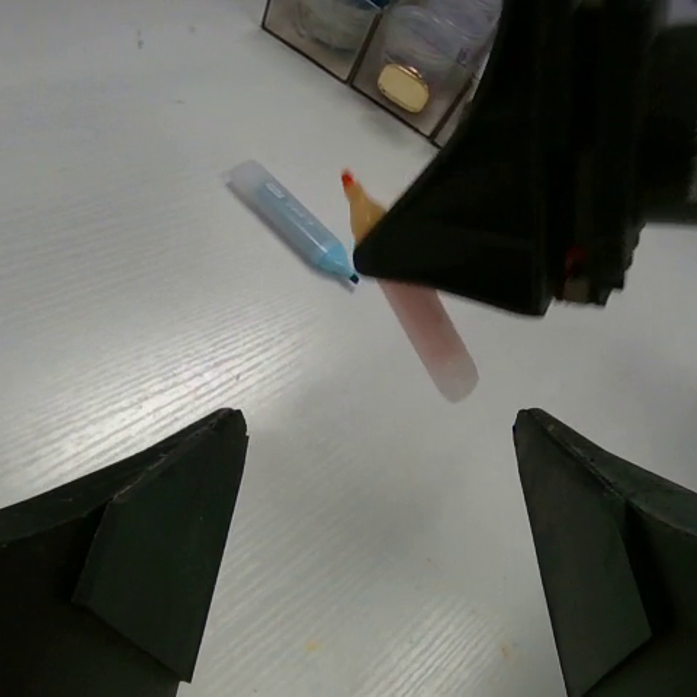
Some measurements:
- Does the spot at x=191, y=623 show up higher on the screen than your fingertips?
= no
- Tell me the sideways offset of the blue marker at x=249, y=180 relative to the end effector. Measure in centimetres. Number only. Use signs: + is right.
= -8.7
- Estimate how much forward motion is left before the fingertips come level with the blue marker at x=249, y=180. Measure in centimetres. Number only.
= 22.3
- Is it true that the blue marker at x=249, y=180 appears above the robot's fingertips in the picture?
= yes
